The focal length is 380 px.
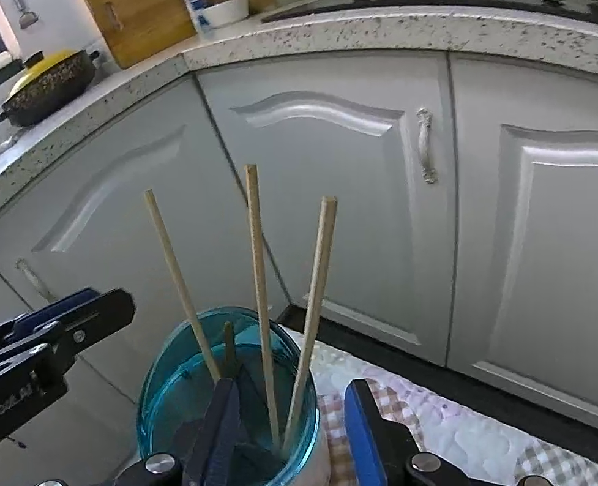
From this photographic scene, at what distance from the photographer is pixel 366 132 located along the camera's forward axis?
515 millimetres

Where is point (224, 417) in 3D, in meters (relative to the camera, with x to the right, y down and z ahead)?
(-0.021, 0.048, 0.095)

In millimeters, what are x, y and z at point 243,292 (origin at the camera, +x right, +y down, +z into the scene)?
(-132, 117, 894)

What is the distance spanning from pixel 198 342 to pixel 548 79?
41.4 cm

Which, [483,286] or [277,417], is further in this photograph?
[483,286]

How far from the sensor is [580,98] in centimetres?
29.1

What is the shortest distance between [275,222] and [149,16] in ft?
2.035

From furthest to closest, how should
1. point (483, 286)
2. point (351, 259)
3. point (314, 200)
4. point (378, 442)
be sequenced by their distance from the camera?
point (351, 259) → point (314, 200) → point (483, 286) → point (378, 442)

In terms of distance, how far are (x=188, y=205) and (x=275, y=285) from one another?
14.13 inches

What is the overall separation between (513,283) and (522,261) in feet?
0.167

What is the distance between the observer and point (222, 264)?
81.9cm

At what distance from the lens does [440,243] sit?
566 mm

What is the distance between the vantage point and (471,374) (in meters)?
0.728

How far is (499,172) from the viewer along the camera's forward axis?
0.422 m

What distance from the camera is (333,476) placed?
26.5cm

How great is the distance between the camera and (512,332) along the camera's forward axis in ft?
1.896

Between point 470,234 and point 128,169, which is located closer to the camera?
point 470,234

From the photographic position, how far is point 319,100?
52.4 cm

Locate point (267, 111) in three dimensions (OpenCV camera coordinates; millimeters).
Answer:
(-51, -220, 603)

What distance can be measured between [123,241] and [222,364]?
45.3cm

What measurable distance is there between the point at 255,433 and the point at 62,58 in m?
0.891

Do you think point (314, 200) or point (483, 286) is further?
point (314, 200)

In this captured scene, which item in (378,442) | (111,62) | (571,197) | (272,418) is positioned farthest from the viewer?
(111,62)
